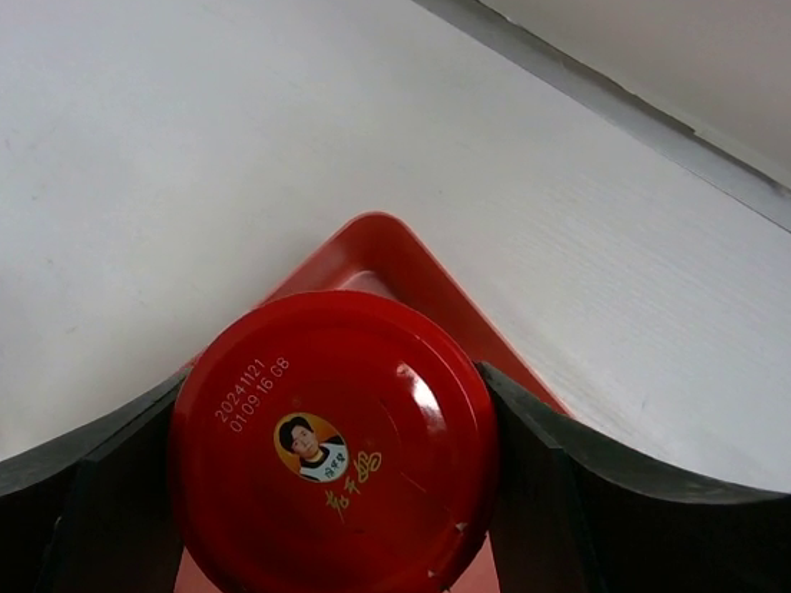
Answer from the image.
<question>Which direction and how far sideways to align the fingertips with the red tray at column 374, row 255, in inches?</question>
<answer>right by 0.5in</answer>
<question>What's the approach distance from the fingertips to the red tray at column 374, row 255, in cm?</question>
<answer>about 8.2cm</answer>
